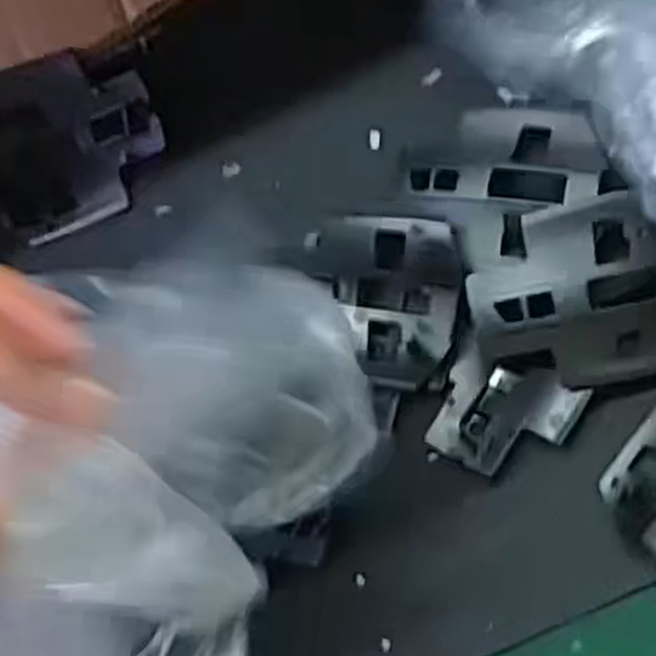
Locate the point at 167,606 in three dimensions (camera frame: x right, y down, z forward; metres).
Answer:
(-0.037, 0.065, 0.222)

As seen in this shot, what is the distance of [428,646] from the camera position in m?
0.30

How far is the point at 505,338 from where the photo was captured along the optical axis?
0.898 ft

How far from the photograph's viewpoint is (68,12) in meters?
0.33

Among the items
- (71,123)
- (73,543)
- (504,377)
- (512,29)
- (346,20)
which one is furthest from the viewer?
(346,20)

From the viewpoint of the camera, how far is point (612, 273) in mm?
268

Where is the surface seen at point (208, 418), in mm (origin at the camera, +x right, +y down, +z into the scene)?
(-28, 22, 226)

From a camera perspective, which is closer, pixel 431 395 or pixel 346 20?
pixel 431 395

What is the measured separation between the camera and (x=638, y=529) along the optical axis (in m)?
0.28

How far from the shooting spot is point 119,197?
33.6 cm

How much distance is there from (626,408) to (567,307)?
0.05m

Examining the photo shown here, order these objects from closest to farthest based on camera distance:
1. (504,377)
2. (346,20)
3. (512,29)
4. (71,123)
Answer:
(512,29) → (504,377) → (71,123) → (346,20)

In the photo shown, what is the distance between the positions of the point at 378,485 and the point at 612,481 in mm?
74

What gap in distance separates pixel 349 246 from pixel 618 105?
91 millimetres

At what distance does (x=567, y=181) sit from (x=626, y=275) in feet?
0.11

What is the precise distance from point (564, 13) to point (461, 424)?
0.399 feet

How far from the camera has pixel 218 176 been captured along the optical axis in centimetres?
32.8

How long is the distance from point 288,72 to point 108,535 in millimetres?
243

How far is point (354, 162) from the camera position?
0.31 metres

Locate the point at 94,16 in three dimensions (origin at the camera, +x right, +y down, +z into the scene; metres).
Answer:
(-0.075, -0.100, 0.329)

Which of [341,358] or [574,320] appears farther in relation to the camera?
[574,320]

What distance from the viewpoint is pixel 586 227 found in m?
0.27

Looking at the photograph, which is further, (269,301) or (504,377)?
(504,377)
